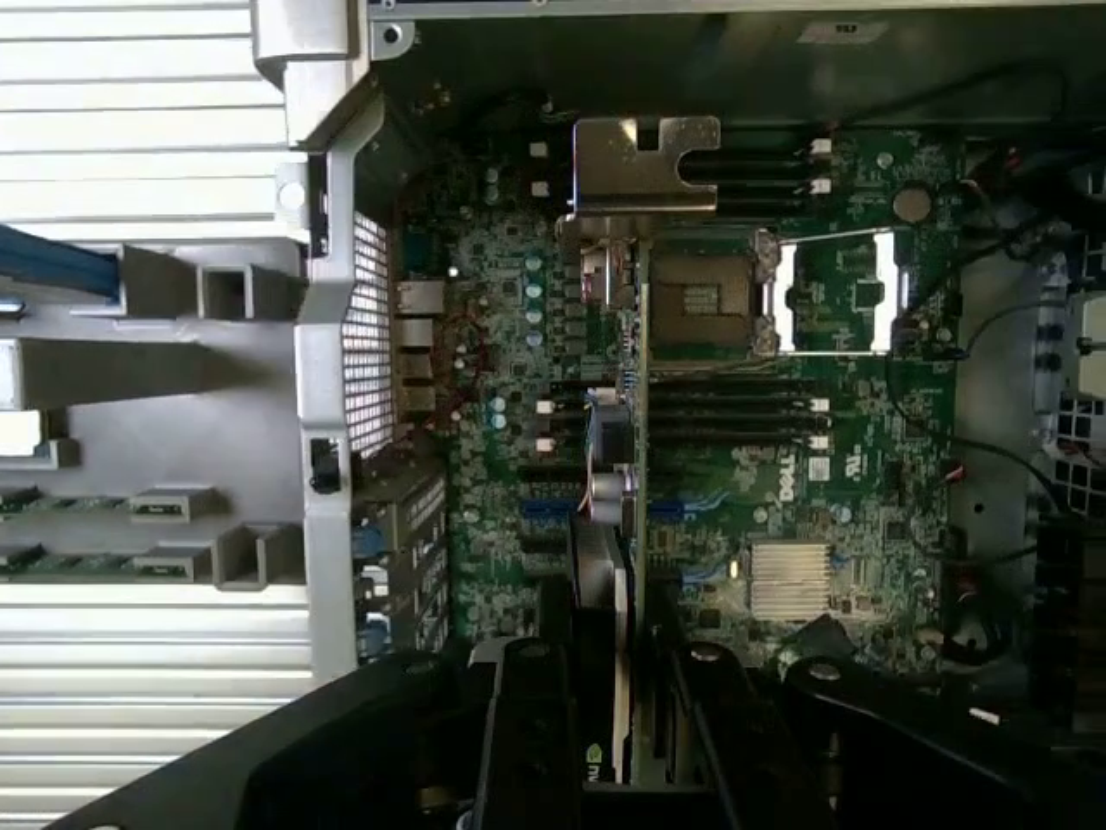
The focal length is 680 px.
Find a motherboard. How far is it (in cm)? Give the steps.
Pixel: (800, 500)
Edge pixels: (406, 389), (952, 401)
Size in pixels = √((952 − 406)² + (401 − 389)²) = 546 px
Physical size ≈ 30.0 cm
Distance from the camera = focal length × physical size / size in pixels = 680 × 30.0 / 546 = 37.4 cm
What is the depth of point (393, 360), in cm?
34.8
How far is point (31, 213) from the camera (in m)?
0.405
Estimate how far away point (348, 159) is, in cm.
24.2
